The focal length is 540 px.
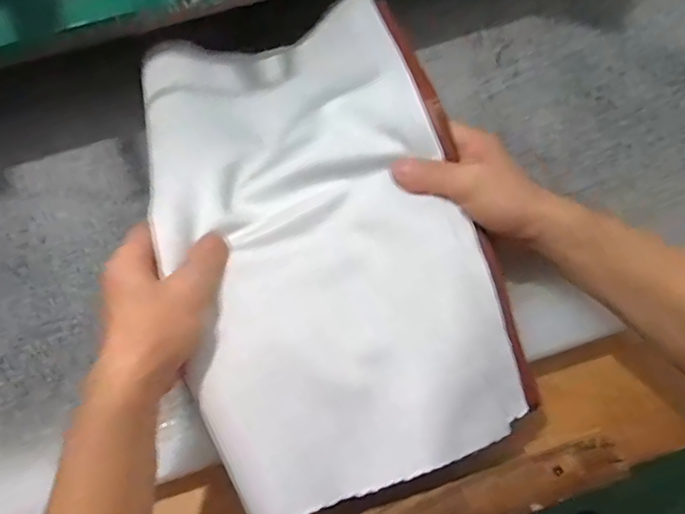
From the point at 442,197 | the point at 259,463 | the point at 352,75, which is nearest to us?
the point at 259,463

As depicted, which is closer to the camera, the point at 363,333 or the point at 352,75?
the point at 363,333

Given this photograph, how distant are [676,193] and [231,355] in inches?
16.79

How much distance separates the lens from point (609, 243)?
0.374m

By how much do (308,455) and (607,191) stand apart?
1.192 ft

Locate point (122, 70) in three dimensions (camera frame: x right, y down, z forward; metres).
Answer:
(-0.220, -0.185, 0.547)

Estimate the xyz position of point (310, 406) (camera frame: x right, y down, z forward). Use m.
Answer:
(-0.023, 0.107, 0.383)

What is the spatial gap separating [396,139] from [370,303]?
0.414 feet

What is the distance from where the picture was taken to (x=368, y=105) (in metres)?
0.426

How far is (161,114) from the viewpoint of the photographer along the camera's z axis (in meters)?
0.449

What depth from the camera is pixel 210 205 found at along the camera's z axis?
0.404m

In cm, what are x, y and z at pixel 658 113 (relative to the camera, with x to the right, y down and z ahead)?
(31.0, -14.0, 53.1)

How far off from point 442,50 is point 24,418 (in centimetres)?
52.9

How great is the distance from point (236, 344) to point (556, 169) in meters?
0.343

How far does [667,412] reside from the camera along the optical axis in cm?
46.7

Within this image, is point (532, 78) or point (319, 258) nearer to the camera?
point (319, 258)

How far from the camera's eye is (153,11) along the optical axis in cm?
46.6

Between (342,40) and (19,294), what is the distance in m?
0.372

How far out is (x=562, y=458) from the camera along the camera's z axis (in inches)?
16.64

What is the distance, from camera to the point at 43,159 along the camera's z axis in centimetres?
55.7

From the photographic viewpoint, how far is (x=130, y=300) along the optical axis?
0.331 m

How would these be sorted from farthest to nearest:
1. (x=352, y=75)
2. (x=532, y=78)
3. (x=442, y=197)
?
(x=532, y=78) > (x=352, y=75) > (x=442, y=197)
